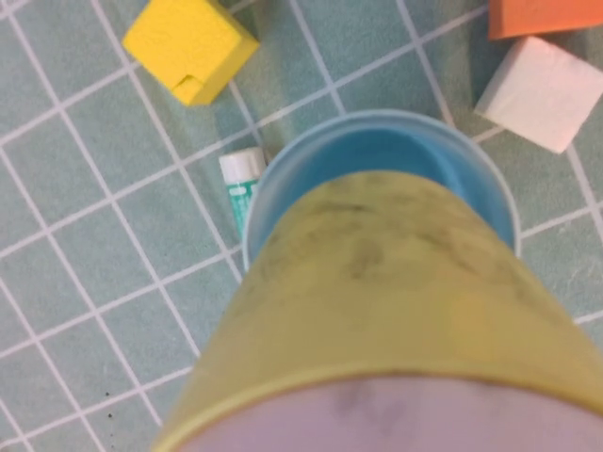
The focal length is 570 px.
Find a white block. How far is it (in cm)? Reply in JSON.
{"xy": [543, 91], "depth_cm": 22.6}
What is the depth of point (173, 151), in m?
0.297
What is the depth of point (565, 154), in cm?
26.9
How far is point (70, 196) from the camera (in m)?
0.312
